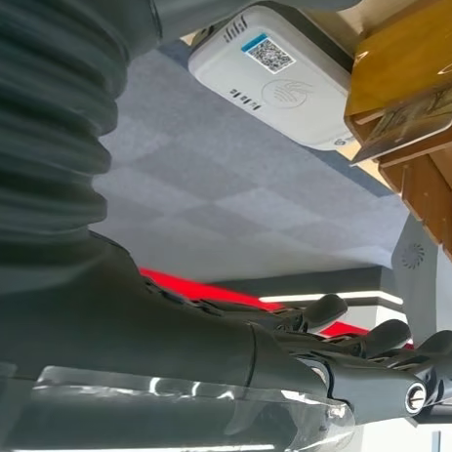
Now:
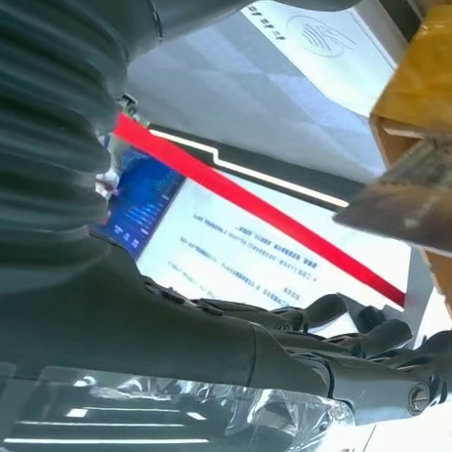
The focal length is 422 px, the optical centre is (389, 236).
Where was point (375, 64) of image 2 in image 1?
[331, 98]
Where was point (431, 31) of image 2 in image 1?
[362, 57]
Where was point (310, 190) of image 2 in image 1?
[287, 295]
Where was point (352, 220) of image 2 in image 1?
[362, 159]
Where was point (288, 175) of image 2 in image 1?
[261, 288]
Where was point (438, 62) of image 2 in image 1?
[375, 70]
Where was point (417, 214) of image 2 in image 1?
[399, 137]
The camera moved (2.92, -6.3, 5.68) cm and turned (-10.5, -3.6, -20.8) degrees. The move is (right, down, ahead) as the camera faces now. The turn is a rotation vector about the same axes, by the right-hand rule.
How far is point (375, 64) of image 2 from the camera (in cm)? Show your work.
Match in image 1: (331, 98)
Lens distortion: small
With the camera's turn undone = (331, 98) rotated by (10.5, 3.6, 20.8) degrees = (425, 0)
Parallax in y = 0 − 64 = -64 px
Pixels from centre = 0 − 236 = -236 px
Depth = (focal length × move down − pixels from centre × move ahead) / parallax = (422 × (-6.3) − (-236) × 5.68) / (-64) = (-2658.6 − (-1340.48)) / (-64) = -1318.12 / (-64) = 20.6 cm
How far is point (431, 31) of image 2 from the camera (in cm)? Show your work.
Match in image 1: (362, 57)
Lens distortion: small
With the camera's turn undone = (362, 57) rotated by (10.5, 3.6, 20.8) degrees = (474, -35)
Parallax in y = -35 − 31 = -66 px
Pixels from centre = -35 − 236 = -271 px
Depth = (focal length × move down − pixels from centre × move ahead) / parallax = (422 × (-6.3) − (-271) × 5.68) / (-66) = (-2658.6 − (-1539.28)) / (-66) = -1119.32 / (-66) = 17.0 cm
